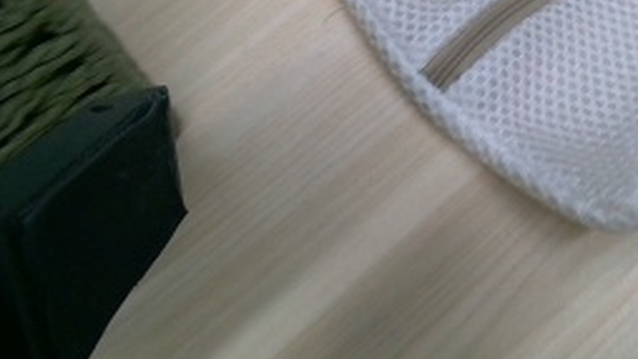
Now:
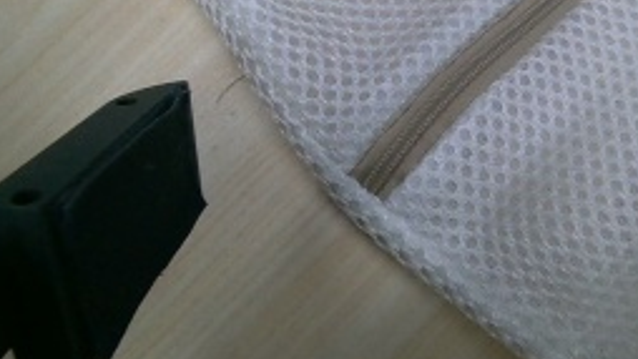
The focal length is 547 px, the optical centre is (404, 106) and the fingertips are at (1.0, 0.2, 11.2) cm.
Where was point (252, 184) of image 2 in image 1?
[346, 79]
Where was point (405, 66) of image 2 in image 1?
[464, 2]
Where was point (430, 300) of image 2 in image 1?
[473, 166]
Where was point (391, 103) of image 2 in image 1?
[453, 25]
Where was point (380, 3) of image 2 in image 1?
out of view
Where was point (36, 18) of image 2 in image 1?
out of view
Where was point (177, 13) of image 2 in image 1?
out of view
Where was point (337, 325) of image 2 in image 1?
[403, 180]
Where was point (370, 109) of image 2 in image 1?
[438, 27]
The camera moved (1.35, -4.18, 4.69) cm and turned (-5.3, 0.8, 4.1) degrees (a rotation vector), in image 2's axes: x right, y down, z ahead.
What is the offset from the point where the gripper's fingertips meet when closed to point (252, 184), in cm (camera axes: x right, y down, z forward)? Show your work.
Match in image 1: (346, 79)
Lens distortion: small
Without the rotation = (346, 79) rotated by (5.3, -0.8, -4.1) degrees = (334, 32)
Shift in y = 32 - 184 = -152 px
Pixels from centre = 32 - 106 = -74 px
Depth = (focal length * move down - pixels from centre * move ahead) / shift = (547 * (-4.18) - (-74) * 4.69) / (-152) = (-2286.46 - (-347.06)) / (-152) = -1939.4 / (-152) = 12.8 cm
Right of the camera = (x - centre x) * depth / focal length = (252 - 404) * 12.8 / 547 = -3.6 cm
Down from the camera = (y - centre y) * depth / focal length = (184 - 106) * 12.8 / 547 = 1.8 cm
Offset = (right, down, depth) - fingertips = (-3.6, 1.8, 12.8) - (1.0, 0.2, 11.2) = (-4.6, 1.6, 1.6) cm
Between the fingers? no
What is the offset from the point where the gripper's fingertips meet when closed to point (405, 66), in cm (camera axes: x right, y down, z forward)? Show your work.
Match in image 1: (464, 2)
Lens distortion: small
Without the rotation = (464, 2) rotated by (5.3, -0.8, -4.1) degrees = (448, -55)
Shift in y = -55 - 66 = -121 px
Pixels from centre = -55 - 106 = -161 px
Depth = (focal length * move down - pixels from centre * move ahead) / shift = (547 * (-4.18) - (-161) * 4.69) / (-121) = (-2286.46 - (-755.09)) / (-121) = -1531.37 / (-121) = 12.7 cm
Right of the camera = (x - centre x) * depth / focal length = (405 - 404) * 12.7 / 547 = 0.0 cm
Down from the camera = (y - centre y) * depth / focal length = (66 - 106) * 12.7 / 547 = -0.9 cm
Offset = (right, down, depth) - fingertips = (0.0, -0.9, 12.7) - (1.0, 0.2, 11.2) = (-1.0, -1.1, 1.5) cm
Between the fingers? no
